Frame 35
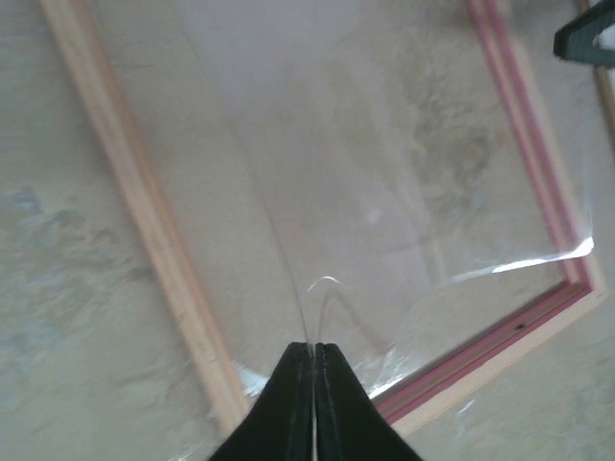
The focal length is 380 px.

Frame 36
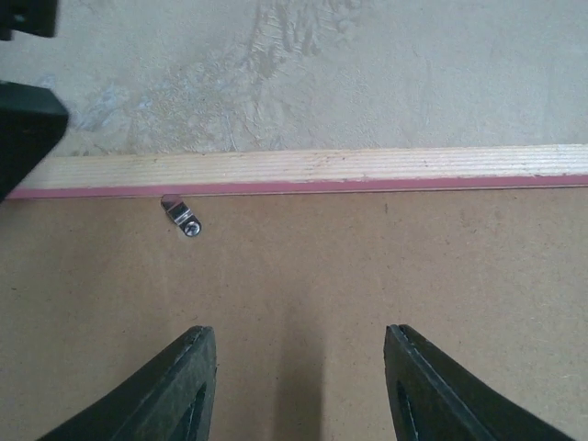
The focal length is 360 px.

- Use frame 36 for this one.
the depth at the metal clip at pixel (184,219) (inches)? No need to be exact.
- 6 inches
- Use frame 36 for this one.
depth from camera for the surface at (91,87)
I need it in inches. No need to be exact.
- 7 inches
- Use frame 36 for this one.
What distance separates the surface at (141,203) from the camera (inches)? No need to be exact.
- 6 inches
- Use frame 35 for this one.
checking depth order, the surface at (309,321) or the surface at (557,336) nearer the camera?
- the surface at (309,321)
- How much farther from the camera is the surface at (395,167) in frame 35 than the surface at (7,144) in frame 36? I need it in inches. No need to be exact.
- 8 inches
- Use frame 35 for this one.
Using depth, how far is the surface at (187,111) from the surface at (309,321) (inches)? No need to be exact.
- 6 inches
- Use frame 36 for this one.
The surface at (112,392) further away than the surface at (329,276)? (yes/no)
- no
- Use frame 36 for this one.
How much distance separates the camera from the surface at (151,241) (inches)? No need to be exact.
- 6 inches
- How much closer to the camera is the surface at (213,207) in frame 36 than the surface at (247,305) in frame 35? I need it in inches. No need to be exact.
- 4 inches
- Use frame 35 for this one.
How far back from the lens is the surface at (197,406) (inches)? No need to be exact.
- 9 inches
